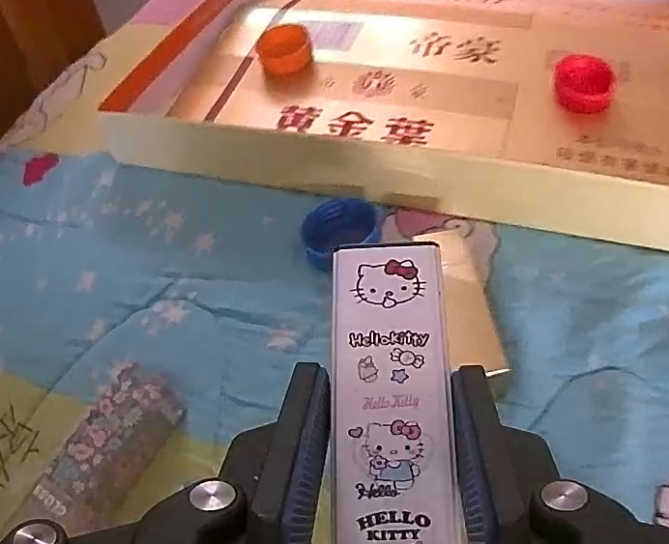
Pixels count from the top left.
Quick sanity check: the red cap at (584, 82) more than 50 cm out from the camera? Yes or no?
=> no
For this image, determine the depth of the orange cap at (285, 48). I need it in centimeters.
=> 30.4 cm
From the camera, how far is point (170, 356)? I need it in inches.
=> 8.4 in
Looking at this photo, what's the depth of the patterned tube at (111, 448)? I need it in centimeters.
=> 17.3 cm
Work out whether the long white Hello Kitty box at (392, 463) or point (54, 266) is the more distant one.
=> point (54, 266)
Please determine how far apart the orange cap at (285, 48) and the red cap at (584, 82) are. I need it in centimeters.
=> 15.7 cm
